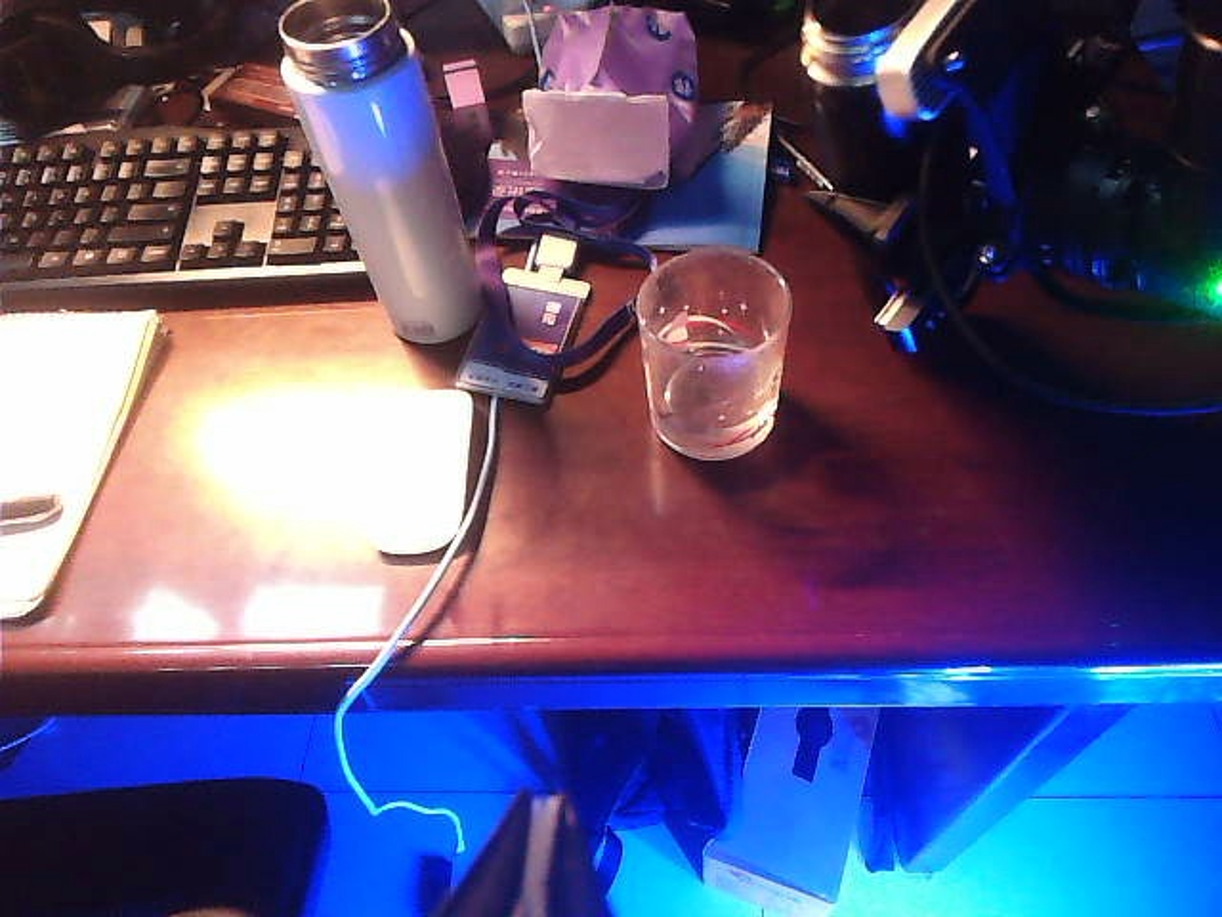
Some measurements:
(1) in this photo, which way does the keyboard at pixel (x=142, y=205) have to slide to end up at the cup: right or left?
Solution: right
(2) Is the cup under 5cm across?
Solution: no
